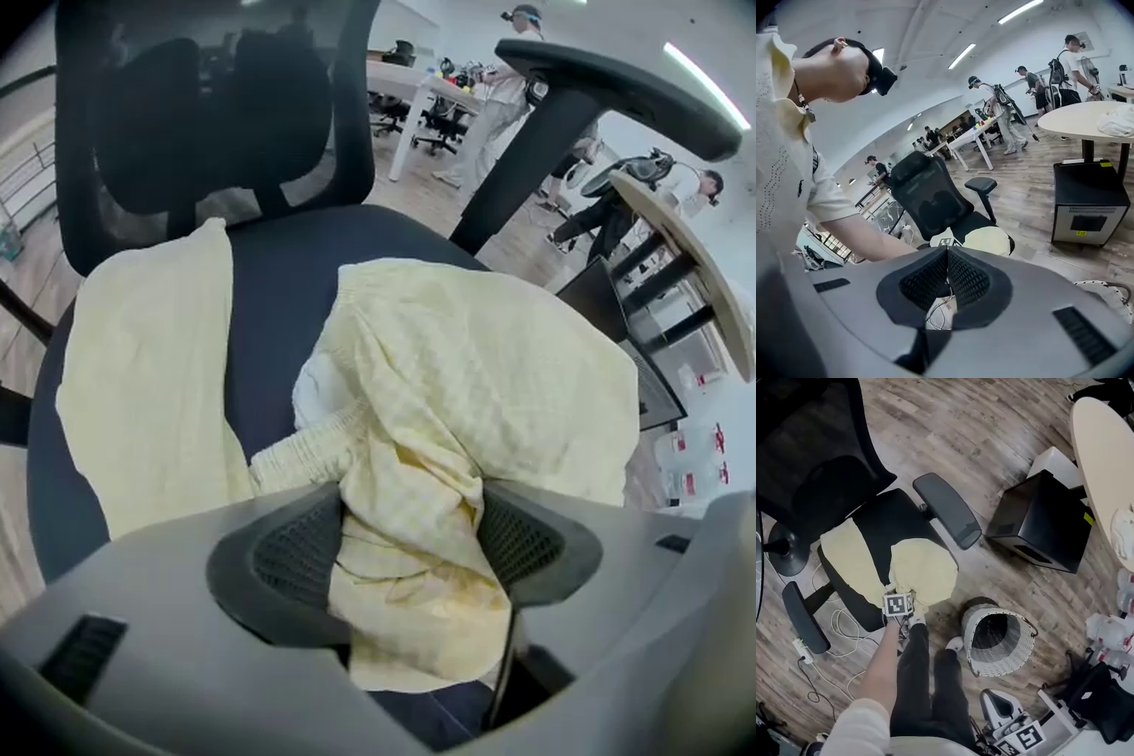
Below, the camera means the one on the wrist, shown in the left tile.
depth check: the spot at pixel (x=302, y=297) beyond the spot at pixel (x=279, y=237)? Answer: no
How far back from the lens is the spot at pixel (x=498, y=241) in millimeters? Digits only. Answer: 1407
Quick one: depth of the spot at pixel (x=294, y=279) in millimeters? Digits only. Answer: 215
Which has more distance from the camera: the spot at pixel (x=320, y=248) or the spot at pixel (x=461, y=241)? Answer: spot at pixel (x=461, y=241)
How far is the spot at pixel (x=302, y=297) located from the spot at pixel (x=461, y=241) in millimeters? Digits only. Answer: 250
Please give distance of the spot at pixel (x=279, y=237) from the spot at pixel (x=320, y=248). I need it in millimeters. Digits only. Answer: 63
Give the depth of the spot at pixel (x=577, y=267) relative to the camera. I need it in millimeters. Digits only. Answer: 1695
